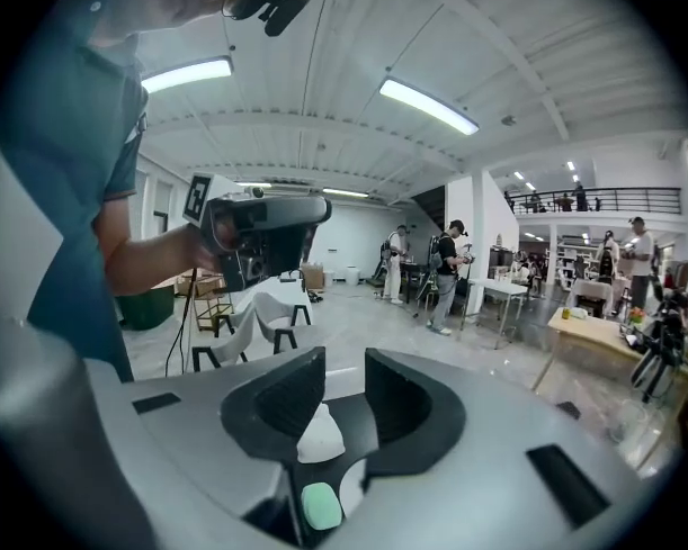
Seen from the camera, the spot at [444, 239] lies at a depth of 1.93 metres.
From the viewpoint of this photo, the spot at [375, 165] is 3.06 metres away.
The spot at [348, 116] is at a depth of 1.65 metres.
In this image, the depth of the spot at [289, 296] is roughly 2.08 metres.
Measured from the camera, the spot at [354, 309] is 3.17 metres away.
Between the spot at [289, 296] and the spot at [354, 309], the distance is 1.45 metres.
